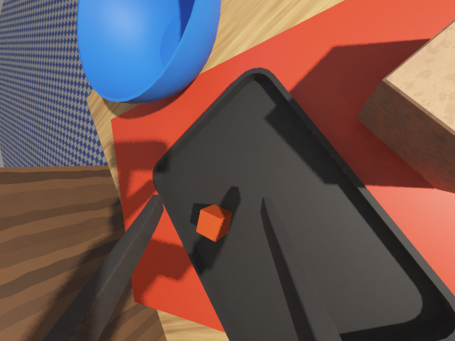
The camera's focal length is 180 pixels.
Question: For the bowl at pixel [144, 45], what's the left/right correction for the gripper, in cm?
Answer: 9.7 centimetres to the left.

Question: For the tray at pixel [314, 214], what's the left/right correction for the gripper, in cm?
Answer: 8.6 centimetres to the right.

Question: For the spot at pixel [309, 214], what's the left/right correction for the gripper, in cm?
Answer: 8.3 centimetres to the right.

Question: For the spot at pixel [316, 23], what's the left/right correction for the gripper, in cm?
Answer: 8.5 centimetres to the right.

